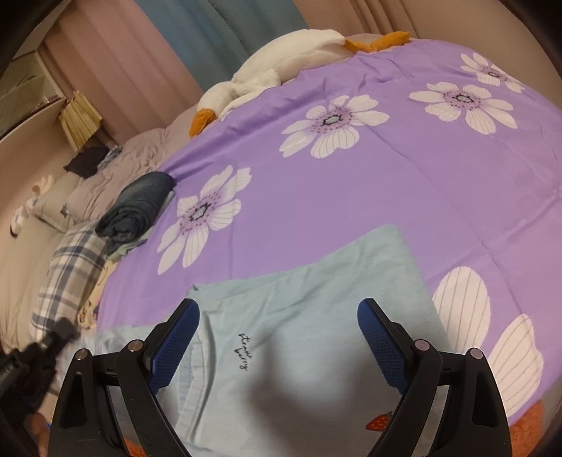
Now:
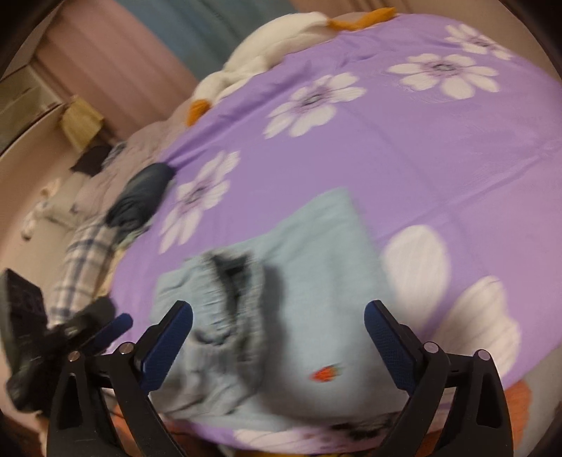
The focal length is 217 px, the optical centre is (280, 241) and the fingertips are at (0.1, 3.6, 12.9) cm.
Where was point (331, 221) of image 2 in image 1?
[387, 262]
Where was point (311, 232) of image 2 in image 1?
[362, 272]
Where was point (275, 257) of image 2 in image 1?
[319, 296]
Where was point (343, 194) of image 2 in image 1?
[396, 233]
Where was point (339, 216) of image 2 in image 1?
[395, 257]
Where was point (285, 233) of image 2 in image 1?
[332, 271]
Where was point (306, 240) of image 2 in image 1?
[356, 280]
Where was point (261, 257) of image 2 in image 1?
[301, 295]
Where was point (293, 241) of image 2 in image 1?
[342, 280]
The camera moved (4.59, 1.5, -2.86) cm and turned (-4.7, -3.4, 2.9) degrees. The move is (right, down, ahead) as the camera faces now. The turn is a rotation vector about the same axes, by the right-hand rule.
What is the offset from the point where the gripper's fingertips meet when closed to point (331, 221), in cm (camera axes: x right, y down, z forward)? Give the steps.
Match in image 1: (387, 262)
Lens distortion: too large to triangulate
Estimated depth: about 17.4 cm
Right of the camera = (x - centre x) * depth / focal length = (331 - 280) * 17.4 / 217 = 4.1 cm
Down from the camera = (y - centre y) * depth / focal length = (221 - 241) * 17.4 / 217 = -1.6 cm
From the fingertips = (right, down, depth) - fingertips = (4.1, -1.6, 17.4) - (0.1, 3.6, 12.9) = (4.0, -5.2, 4.5) cm
Is that point where the fingertips would close? no
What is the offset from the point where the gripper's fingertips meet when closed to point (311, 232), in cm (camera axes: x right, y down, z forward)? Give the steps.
Match in image 1: (362, 272)
Lens distortion: small
Corrected for the turn = (362, 272) rotated by (4.7, 3.4, -2.9) degrees = (377, 250)
Parallax in x = 377 - 311 = 66 px
Pixels from centre = 377 - 280 = 97 px
Depth = (focal length * move right - pixels from centre * move ahead) / parallax = (217 * 4.59 - 97 * (-2.86)) / 66 = (996.03 - (-277.42)) / 66 = 1273.45 / 66 = 19.3 cm
Right of the camera = (x - centre x) * depth / focal length = (311 - 280) * 19.3 / 217 = 2.8 cm
Down from the camera = (y - centre y) * depth / focal length = (232 - 241) * 19.3 / 217 = -0.8 cm
From the fingertips = (right, down, depth) - fingertips = (2.8, -0.8, 19.3) - (0.1, 3.6, 12.9) = (2.7, -4.4, 6.4) cm
Is that point where the fingertips would close? no
